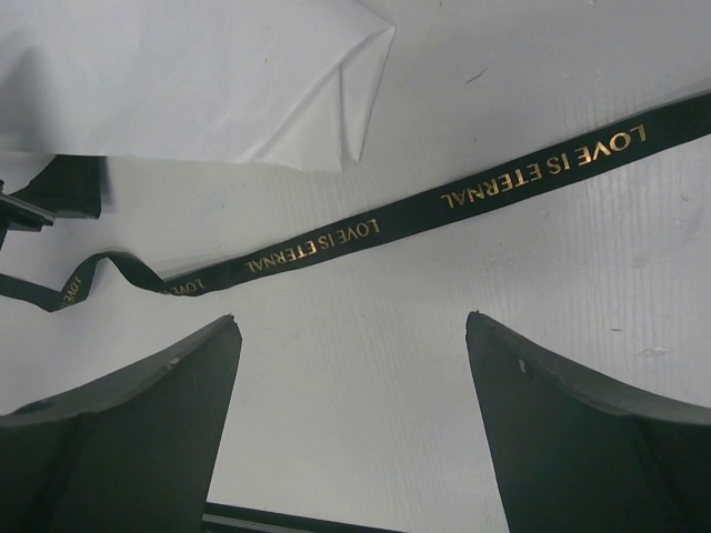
Which one is farther, camera-wise: the spot at pixel column 159, row 34 or the spot at pixel column 181, row 468?
=> the spot at pixel column 159, row 34
When you look at this photo, can you tell me which of the two, the black ribbon @ column 367, row 231 or the spot at pixel column 88, row 195, is positioned farther away from the camera that took it?
=> the spot at pixel column 88, row 195
The white paper @ column 189, row 78: less than 42 cm from camera? (yes/no)
=> yes
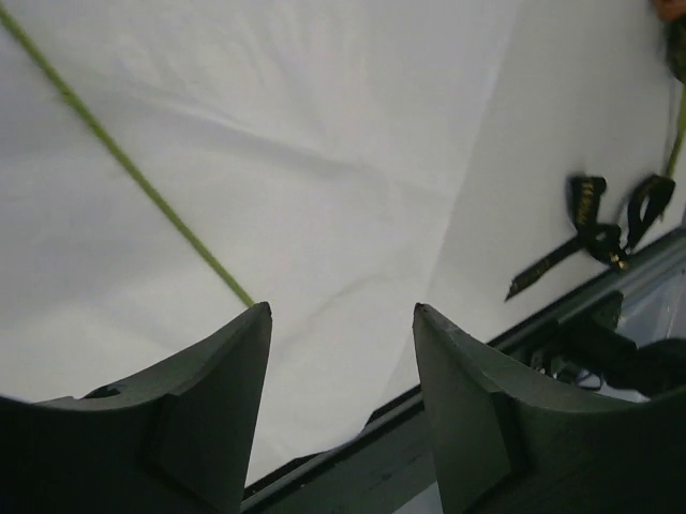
Which one is farther, camera-wise: the spot at pixel column 117, row 215 or the paper @ column 322, row 139?
=> the paper @ column 322, row 139
When you look at this photo, can you tell me which of the two, the spot at pixel column 291, row 182 or the spot at pixel column 277, row 458, is positioned farther away from the camera that took it?
=> the spot at pixel column 277, row 458
The spot at pixel column 178, row 164: less than 45 cm from camera? (yes/no)
=> yes
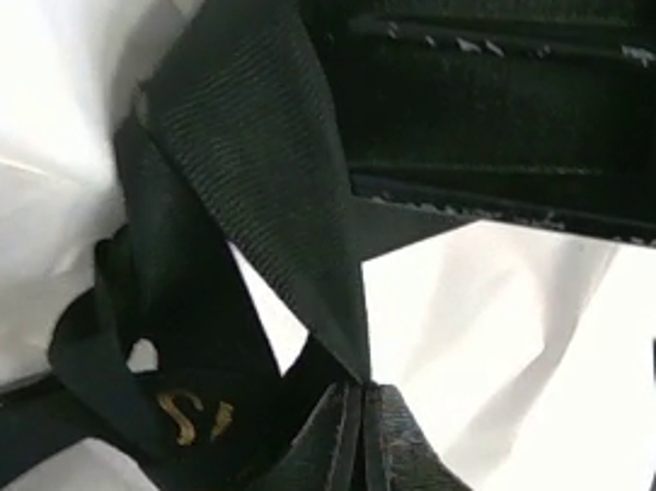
Which one is farther, camera-wise: the ribbon @ column 243, row 124 or the spot at pixel column 599, row 247?
=> the spot at pixel column 599, row 247
When you look at this photo, can you tell me which of the two, the spot at pixel column 393, row 453 or the spot at pixel column 192, row 170, is positioned farther away from the camera that took it?
=> the spot at pixel column 192, row 170
The spot at pixel column 27, row 177: less than 30 cm from camera? (yes/no)
=> yes
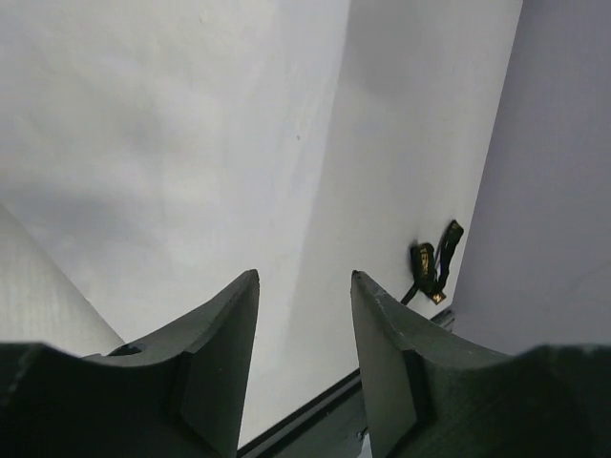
Which one is farther, camera-wise: the spot at pixel column 273, row 177 or the black ribbon @ column 431, row 264?
=> the black ribbon @ column 431, row 264
When you look at this photo, can you tell me which of the two, the spot at pixel column 251, row 101 or the spot at pixel column 37, row 330, is positioned farther away from the camera that took it?
=> the spot at pixel column 251, row 101
The spot at pixel column 345, row 290: less than 18 cm from camera? (yes/no)
=> no
